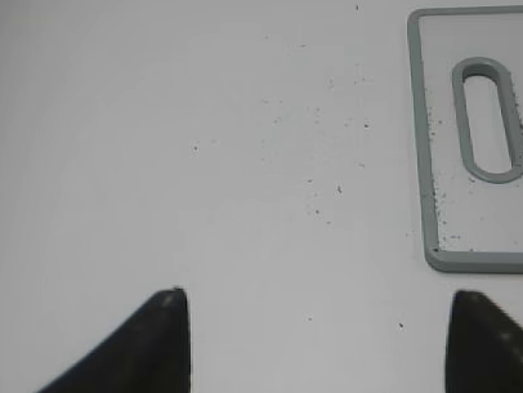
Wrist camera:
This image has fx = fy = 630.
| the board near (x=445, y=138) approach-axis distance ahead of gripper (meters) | 0.304 |
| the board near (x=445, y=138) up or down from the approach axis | down |
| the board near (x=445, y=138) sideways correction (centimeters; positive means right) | 8.8 |
